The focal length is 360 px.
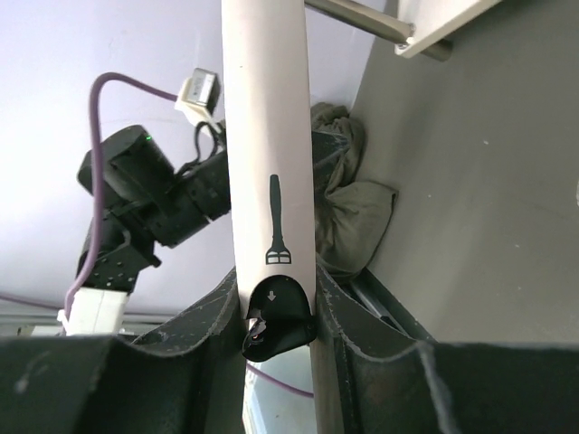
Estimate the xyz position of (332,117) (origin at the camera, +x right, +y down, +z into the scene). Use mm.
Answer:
(80, -191, 656)

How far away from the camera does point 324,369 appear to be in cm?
8.5

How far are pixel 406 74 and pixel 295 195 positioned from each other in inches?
19.37

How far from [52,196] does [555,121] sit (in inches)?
29.69

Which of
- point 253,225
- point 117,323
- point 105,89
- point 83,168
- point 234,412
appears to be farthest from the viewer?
point 105,89

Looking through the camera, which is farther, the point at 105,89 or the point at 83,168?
the point at 105,89

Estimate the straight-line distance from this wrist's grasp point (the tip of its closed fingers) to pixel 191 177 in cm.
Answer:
21.8

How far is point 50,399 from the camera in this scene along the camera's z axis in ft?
0.101

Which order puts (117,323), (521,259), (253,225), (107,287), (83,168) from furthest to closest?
(117,323), (107,287), (521,259), (83,168), (253,225)

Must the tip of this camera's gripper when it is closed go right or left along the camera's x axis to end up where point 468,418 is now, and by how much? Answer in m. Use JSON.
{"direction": "right", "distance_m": 0.019}

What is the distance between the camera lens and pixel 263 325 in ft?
0.384

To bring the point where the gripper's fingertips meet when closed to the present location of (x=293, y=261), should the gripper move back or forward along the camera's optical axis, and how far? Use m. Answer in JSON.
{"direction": "back", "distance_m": 0.030}

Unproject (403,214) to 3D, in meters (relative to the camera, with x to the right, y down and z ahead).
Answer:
(0.160, -0.007, 0.494)

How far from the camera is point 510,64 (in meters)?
0.370

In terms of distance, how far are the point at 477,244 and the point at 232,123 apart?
13.69 inches

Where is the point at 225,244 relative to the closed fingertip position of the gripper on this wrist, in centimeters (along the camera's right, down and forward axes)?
(-13.8, 3.5, 64.2)

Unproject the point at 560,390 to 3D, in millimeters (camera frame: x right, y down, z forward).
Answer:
(25, 15, 32)

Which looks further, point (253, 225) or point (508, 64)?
point (508, 64)

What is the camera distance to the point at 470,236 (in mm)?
389

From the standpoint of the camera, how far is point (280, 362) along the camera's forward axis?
0.795 metres

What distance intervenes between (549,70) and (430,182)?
167 mm

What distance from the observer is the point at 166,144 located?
66.4 cm

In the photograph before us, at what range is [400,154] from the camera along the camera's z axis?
0.516 metres

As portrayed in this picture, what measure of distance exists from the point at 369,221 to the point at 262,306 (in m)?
0.449

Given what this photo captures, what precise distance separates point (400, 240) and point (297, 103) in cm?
40.8

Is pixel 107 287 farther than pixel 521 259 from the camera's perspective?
Yes

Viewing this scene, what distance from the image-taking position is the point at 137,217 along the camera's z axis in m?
0.334
